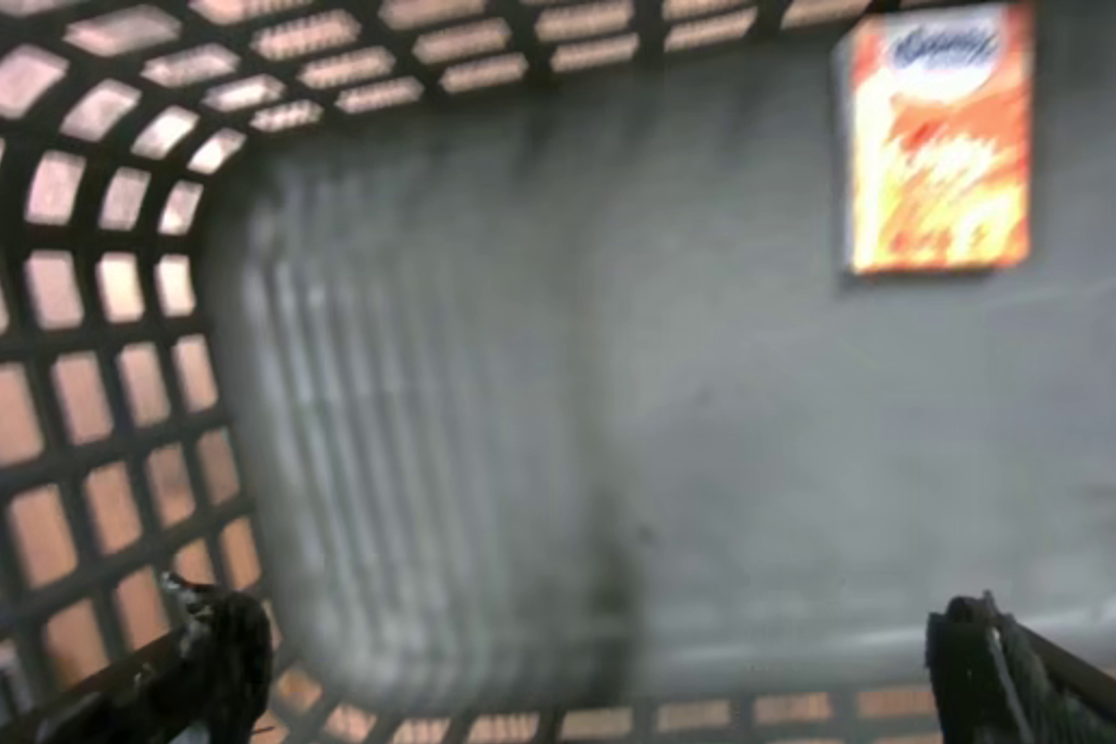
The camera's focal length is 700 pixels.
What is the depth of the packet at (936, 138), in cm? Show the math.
Physical size ≈ 5.4 cm
Edges: (845, 142), (1031, 135)
Size in the image = sqrt((1031 - 845)^2 + (142 - 135)^2) = 186 px
Distance = focal length * physical size / size in the image = 700 * 5.4 / 186 = 20.3 cm
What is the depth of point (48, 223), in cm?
20.0
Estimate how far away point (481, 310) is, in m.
0.27
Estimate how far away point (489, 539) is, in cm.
28.1
